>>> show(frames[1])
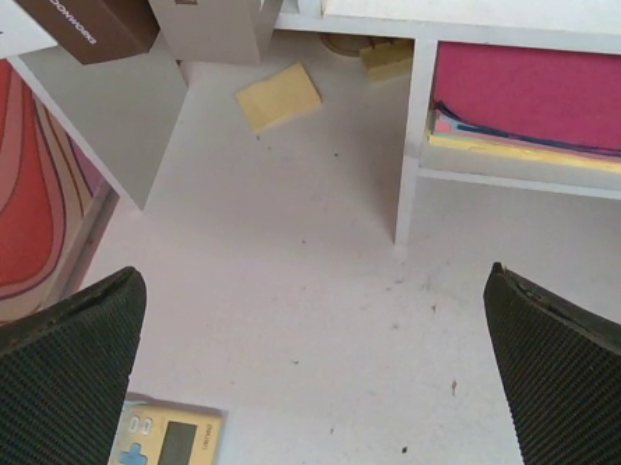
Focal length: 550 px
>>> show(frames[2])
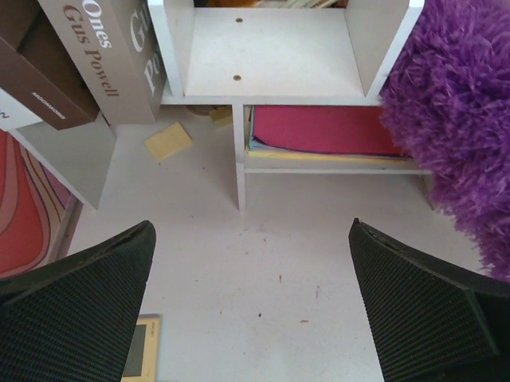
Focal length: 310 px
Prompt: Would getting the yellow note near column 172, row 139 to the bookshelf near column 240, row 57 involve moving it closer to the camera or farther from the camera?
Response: closer

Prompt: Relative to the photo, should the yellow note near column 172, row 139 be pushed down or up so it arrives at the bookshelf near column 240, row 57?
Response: up

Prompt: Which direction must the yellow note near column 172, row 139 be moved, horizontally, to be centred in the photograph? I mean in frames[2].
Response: right

